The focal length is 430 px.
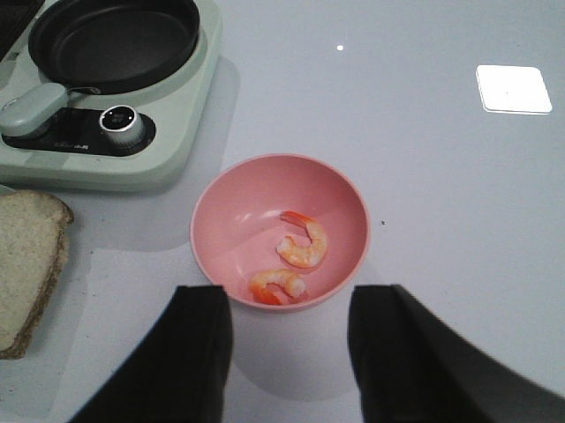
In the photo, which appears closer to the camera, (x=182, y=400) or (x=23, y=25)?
(x=182, y=400)

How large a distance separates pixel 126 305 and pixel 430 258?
0.834 feet

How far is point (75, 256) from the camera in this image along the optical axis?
38.2cm

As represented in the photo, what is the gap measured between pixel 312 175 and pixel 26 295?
0.239 meters

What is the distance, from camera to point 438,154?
1.406 feet

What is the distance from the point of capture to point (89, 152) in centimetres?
37.0

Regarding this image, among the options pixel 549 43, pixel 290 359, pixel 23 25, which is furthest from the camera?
pixel 549 43

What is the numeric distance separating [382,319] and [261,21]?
536 millimetres

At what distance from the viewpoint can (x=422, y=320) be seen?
0.092 m

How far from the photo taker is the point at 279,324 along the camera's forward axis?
1.115 ft

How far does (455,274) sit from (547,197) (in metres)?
0.123

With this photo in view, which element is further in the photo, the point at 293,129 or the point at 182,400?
the point at 293,129

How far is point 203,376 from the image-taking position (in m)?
0.078

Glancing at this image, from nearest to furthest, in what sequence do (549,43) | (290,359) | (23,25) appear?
(290,359)
(23,25)
(549,43)

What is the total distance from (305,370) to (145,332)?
12.8 cm

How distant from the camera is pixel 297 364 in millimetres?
323

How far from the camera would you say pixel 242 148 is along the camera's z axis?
44.3 cm

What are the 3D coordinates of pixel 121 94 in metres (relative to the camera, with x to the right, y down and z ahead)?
(-0.154, -0.101, 0.406)

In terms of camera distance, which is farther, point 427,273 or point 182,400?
point 427,273

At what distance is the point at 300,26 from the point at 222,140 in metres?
0.209

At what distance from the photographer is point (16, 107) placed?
346mm

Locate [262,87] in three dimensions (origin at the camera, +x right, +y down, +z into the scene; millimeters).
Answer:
(-27, -131, 493)

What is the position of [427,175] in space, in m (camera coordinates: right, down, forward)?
(0.135, -0.025, 0.415)
